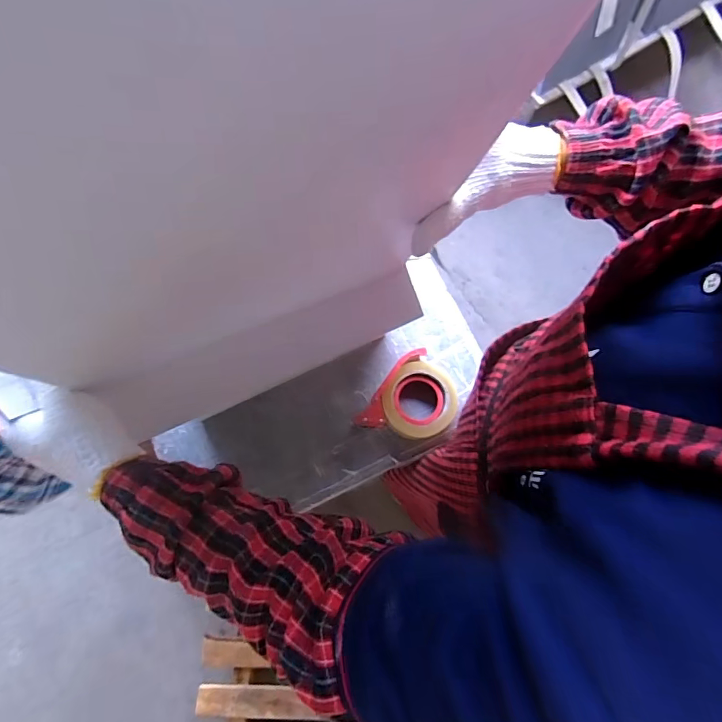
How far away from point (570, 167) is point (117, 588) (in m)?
1.325

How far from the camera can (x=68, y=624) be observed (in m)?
1.112

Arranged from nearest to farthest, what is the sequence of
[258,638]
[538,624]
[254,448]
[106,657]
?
[538,624]
[258,638]
[254,448]
[106,657]

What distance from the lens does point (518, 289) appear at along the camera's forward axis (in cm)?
134.4

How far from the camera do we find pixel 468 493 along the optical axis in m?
0.446

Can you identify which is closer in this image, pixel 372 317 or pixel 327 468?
pixel 372 317

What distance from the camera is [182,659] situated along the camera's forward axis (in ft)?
3.648

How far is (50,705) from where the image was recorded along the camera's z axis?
1.083 metres

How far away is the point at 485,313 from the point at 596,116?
986 millimetres

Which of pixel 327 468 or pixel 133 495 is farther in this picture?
pixel 327 468

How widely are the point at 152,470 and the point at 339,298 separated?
0.218 m

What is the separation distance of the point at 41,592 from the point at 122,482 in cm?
110.8

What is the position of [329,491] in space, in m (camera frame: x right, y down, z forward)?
(-0.045, 0.188, 0.641)

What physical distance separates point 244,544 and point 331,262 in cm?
24.2

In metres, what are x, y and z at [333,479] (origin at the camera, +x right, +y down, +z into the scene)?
(-0.040, 0.172, 0.642)

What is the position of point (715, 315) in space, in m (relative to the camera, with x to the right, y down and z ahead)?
(0.166, -0.021, 0.210)

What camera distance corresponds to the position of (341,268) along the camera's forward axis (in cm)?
41.1

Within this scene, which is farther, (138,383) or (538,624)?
(138,383)

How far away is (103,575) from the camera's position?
1134mm

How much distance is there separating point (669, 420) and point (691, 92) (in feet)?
6.433

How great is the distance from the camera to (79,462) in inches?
12.86

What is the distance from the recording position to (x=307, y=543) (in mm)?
294

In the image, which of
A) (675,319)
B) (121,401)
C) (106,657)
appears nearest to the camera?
(675,319)
